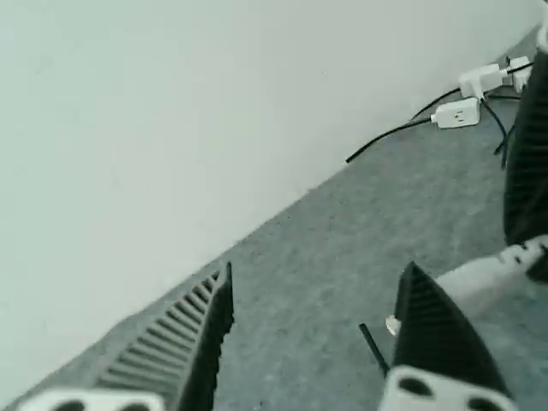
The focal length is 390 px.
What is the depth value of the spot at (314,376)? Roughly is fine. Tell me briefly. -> 33 cm from the camera.
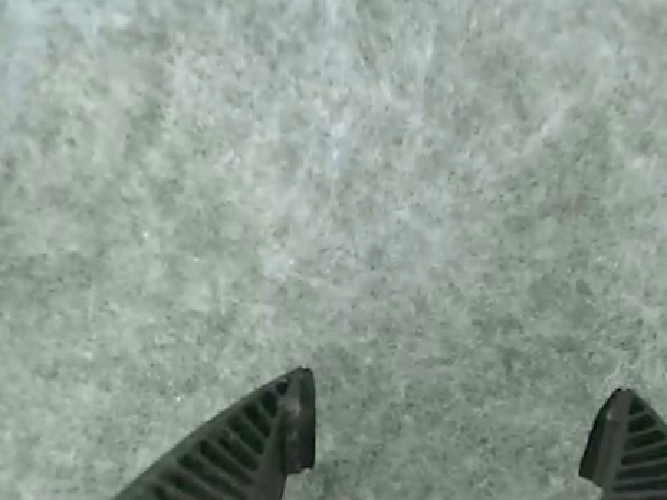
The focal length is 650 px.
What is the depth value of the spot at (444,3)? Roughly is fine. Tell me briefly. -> 14 cm from the camera.
